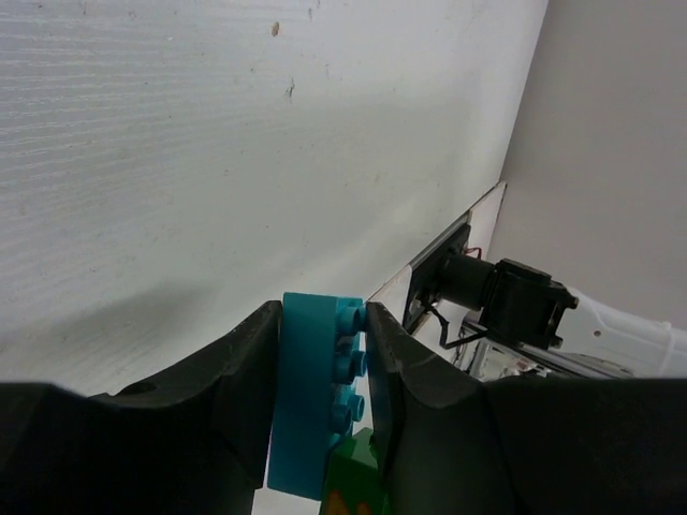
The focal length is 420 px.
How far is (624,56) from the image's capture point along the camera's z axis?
22.80 inches

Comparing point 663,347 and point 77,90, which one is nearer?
point 77,90

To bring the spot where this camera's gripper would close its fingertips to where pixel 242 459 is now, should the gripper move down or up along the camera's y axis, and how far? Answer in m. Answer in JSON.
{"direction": "down", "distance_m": 0.025}

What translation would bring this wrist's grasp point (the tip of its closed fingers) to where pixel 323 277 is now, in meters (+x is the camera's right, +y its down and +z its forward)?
(-0.009, -0.007, 0.134)

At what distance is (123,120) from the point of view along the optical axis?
132 millimetres

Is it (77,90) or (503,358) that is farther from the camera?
(503,358)

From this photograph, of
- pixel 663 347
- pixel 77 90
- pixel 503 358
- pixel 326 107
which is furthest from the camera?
pixel 503 358

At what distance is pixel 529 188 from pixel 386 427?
0.711m

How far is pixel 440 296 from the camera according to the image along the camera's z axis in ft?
1.741

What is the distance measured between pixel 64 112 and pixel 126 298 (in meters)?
0.068

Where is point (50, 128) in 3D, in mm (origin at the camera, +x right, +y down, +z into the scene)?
(-82, -38, 116)

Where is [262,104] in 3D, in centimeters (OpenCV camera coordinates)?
(-3.6, -6.9, 18.1)

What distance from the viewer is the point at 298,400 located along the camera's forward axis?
0.437 feet

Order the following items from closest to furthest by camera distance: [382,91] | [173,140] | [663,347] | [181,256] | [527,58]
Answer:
1. [173,140]
2. [181,256]
3. [382,91]
4. [663,347]
5. [527,58]

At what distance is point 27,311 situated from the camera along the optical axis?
127 mm

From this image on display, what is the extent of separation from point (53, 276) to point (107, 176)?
36 millimetres

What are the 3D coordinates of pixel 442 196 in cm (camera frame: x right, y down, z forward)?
(10.5, -7.2, 45.5)

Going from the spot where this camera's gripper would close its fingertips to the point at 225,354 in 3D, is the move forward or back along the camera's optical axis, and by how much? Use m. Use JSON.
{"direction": "back", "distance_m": 0.056}

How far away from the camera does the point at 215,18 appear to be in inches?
5.79

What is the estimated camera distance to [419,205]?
0.398m

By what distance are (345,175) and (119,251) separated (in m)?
0.149

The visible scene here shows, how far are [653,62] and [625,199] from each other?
0.190 m

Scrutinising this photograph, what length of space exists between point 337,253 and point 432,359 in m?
0.202

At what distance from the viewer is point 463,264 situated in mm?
502

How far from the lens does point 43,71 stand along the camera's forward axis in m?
0.110

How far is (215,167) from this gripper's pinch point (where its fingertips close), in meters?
0.076

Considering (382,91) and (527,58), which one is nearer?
(382,91)
